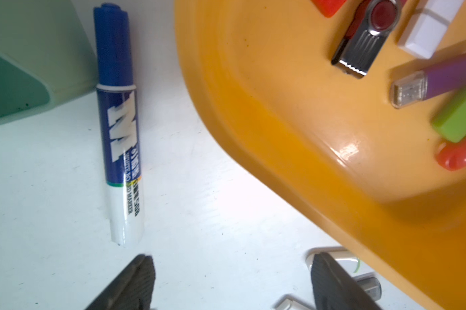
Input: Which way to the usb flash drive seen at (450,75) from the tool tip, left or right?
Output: Right.
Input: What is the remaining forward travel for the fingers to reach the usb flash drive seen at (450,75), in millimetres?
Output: 62 mm.
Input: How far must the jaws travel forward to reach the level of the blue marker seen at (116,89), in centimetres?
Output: 4.5 cm.
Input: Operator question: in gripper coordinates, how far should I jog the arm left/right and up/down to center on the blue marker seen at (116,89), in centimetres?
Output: Left 5.8 cm, up 5.8 cm.
